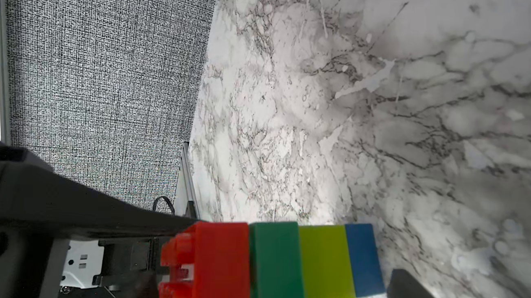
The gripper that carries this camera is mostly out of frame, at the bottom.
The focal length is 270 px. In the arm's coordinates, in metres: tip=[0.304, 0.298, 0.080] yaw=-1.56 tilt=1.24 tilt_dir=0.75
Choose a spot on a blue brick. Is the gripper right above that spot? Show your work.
Blue brick: pixel (366, 266)
Where the gripper would land: (271, 290)
Error right in the image ≈ -0.017 m (measured parallel to the ground, though from here the point appears right of the landing spot)
Error up in the image ≈ 0.003 m
Image right, in the arm's axes = (cos(yaw), sin(yaw)) = (cos(-1.56), sin(-1.56)) = (0.011, -1.000)
Image up, in the arm's axes = (-sin(yaw), cos(yaw)) = (1.000, 0.011)
Move = error right × image right + error up × image up = -0.017 × (0.011, -1.000) + 0.003 × (1.000, 0.011) = (0.003, 0.017) m
Target = tip + move = (0.304, 0.298) + (0.003, 0.017) = (0.307, 0.315) m
Distance to move = √(0.003² + 0.017²) = 0.017 m
Lined up (within 0.02 m)? 0.017 < 0.02, so yes
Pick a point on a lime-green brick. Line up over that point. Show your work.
Lime-green brick: pixel (327, 275)
Where the gripper would land: (271, 290)
Error right in the image ≈ -0.018 m (measured parallel to the ground, though from here the point appears right of the landing spot)
Error up in the image ≈ 0.000 m
Image right, in the arm's axes = (cos(yaw), sin(yaw)) = (cos(-1.56), sin(-1.56)) = (0.011, -1.000)
Image up, in the arm's axes = (-sin(yaw), cos(yaw)) = (1.000, 0.011)
Move = error right × image right + error up × image up = -0.018 × (0.011, -1.000) + 0.000 × (1.000, 0.011) = (0.000, 0.018) m
Target = tip + move = (0.304, 0.298) + (0.000, 0.018) = (0.304, 0.316) m
Distance to move = √(0.000² + 0.018²) = 0.018 m
Lined up before the move (within 0.02 m)? 0.018 < 0.02, so yes
